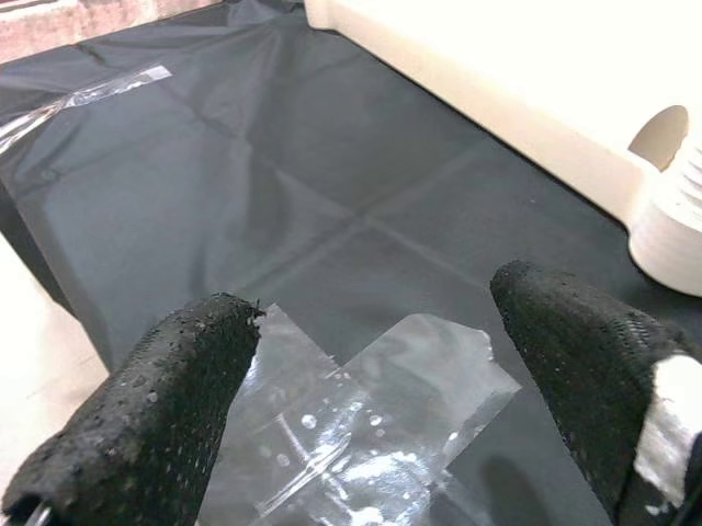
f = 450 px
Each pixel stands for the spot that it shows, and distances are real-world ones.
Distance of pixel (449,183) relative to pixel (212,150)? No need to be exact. 177 mm.
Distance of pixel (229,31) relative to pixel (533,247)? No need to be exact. 489 mm.
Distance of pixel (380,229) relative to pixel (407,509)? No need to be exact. 144 mm.
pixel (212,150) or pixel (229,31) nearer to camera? Pixel (212,150).
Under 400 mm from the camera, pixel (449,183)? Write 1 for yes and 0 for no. 1
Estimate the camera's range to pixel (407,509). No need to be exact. 149 mm.
